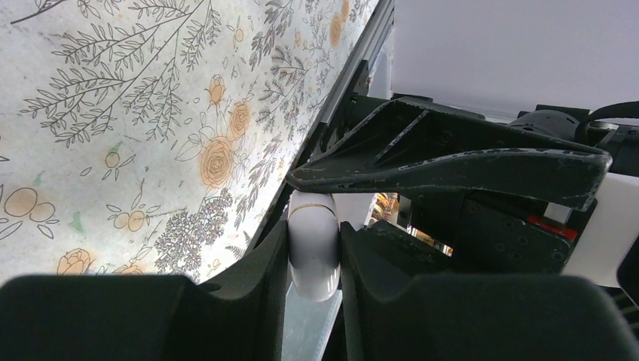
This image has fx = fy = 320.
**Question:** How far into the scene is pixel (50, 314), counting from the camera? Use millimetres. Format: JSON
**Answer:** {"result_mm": 32}

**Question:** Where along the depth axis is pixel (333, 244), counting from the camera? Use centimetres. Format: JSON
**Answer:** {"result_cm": 13.7}

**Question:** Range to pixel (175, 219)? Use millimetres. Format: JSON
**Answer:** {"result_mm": 226}

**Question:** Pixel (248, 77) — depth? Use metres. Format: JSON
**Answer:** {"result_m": 0.266}

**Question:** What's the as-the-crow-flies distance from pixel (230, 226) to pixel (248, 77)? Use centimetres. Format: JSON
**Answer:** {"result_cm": 13.0}

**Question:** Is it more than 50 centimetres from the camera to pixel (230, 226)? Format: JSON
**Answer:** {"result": false}

